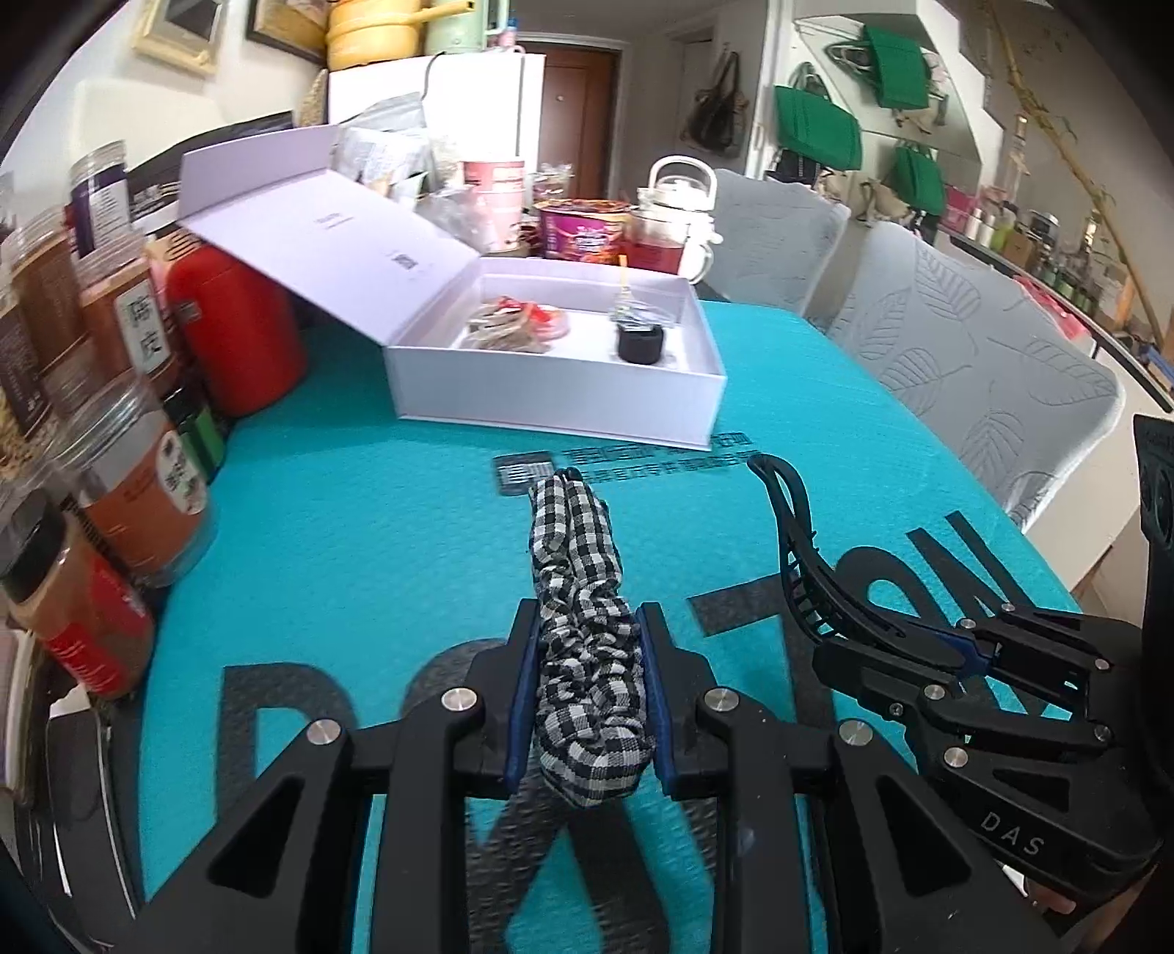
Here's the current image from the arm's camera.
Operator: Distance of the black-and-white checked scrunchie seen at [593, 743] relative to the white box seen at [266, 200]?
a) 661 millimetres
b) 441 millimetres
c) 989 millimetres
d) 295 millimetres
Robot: b)
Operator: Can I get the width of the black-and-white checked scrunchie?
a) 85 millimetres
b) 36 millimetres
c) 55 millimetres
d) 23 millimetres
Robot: d)
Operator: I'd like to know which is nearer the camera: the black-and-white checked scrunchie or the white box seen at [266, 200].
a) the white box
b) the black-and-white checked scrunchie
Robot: b)
